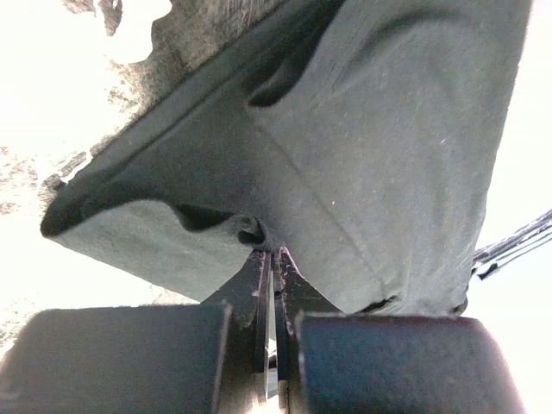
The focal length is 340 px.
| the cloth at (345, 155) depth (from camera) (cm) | 21.1 |
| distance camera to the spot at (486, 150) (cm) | 25.9 |
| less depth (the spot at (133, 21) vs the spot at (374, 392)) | spot at (374, 392) |
